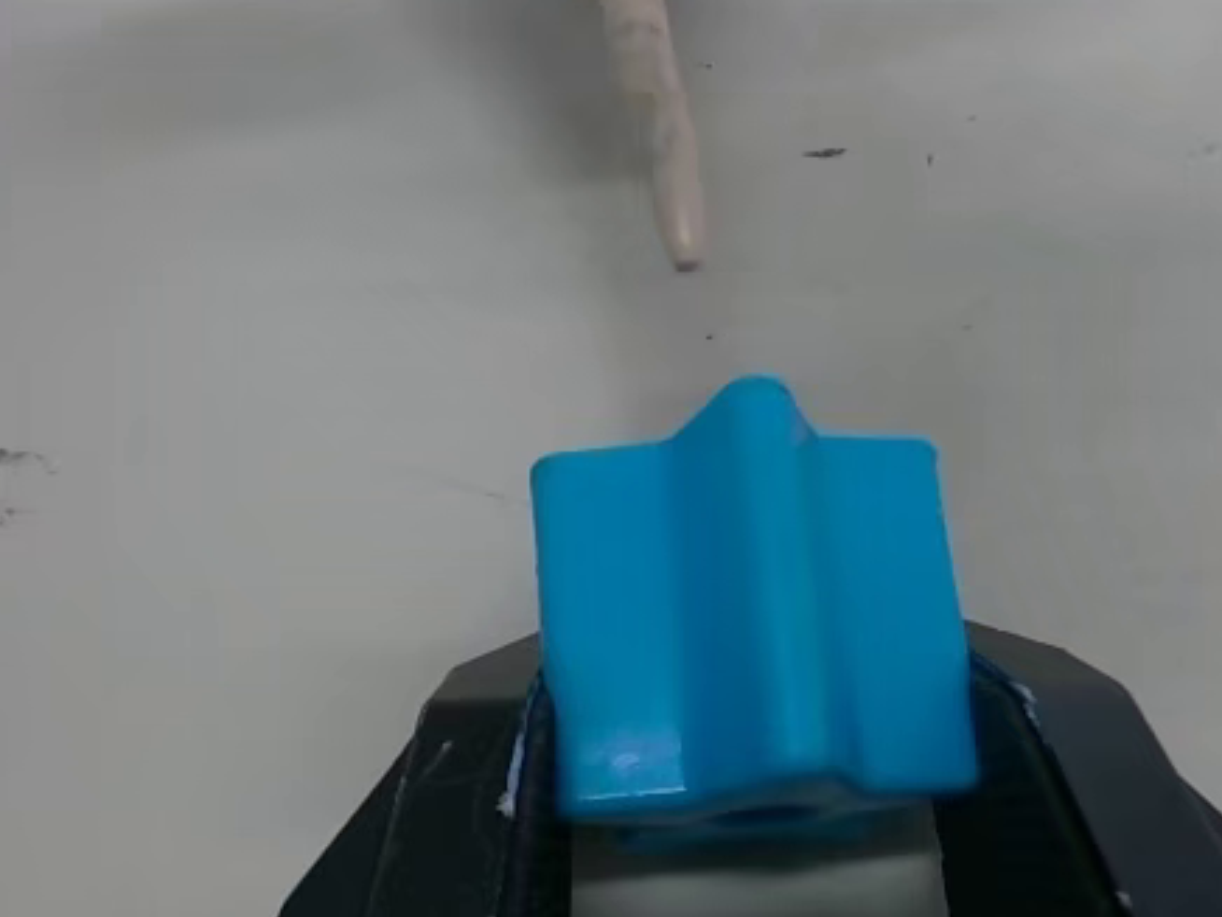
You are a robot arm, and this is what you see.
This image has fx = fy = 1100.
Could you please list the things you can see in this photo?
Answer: I can see a blue ridged object, dark gripper jaws, a thin pale pinkish object and a light grey surface with dark marks.
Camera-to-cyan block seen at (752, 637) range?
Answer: about 7.3cm
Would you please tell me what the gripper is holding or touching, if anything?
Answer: The gripper is holding a glossy block-like piece with a raised ridge down its middle.
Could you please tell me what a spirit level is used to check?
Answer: Whether a surface is level or plumb.
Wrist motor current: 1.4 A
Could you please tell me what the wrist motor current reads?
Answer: 1.4 A
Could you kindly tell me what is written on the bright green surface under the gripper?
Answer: The surface is light grey, with no visible writing.
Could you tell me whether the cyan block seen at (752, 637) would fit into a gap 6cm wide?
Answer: yes
